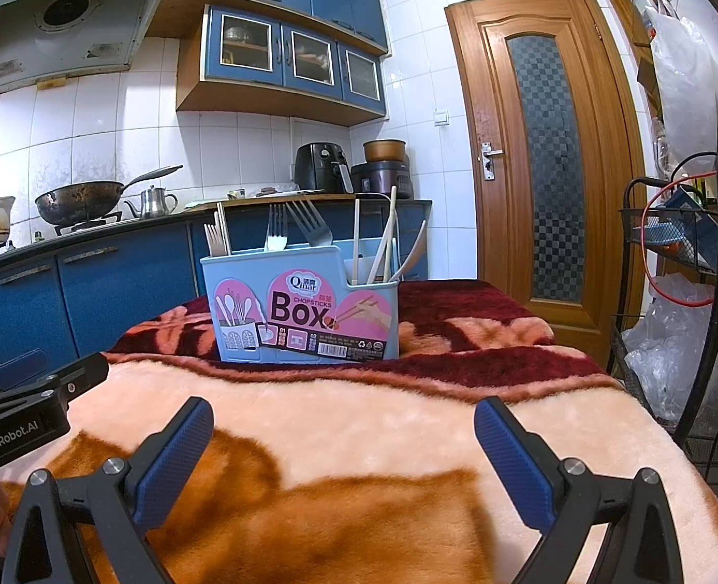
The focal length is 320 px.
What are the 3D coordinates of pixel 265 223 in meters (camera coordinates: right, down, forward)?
(-0.286, -0.216, 0.940)

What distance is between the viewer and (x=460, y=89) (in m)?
1.337

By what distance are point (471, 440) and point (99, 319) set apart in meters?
0.828

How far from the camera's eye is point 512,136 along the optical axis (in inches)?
47.06

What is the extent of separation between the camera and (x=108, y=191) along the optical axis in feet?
2.272

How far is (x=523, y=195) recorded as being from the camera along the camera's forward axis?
1246mm

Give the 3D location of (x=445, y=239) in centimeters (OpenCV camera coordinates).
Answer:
(46.2, -28.3, 164.0)

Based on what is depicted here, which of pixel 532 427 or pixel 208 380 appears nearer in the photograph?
pixel 532 427

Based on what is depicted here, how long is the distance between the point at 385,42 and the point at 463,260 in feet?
4.559

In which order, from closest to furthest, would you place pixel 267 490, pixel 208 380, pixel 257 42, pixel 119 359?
pixel 267 490 → pixel 208 380 → pixel 119 359 → pixel 257 42

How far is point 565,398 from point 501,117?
4.690 feet

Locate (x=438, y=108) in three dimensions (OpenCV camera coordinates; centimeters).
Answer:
(43.0, -97.7, 145.4)

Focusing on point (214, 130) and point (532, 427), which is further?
point (214, 130)

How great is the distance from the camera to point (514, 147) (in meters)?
1.204

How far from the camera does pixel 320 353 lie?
28.9cm

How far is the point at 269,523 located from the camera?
0.115m

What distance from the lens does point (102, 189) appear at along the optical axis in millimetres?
659

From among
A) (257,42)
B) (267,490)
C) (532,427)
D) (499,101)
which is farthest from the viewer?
(499,101)

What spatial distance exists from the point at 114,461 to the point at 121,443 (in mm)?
160

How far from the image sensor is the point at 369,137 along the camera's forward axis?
178.2 centimetres

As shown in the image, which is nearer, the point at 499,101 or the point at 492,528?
the point at 492,528

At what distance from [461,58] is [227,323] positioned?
164.9cm

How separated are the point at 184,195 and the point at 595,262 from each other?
1.813m
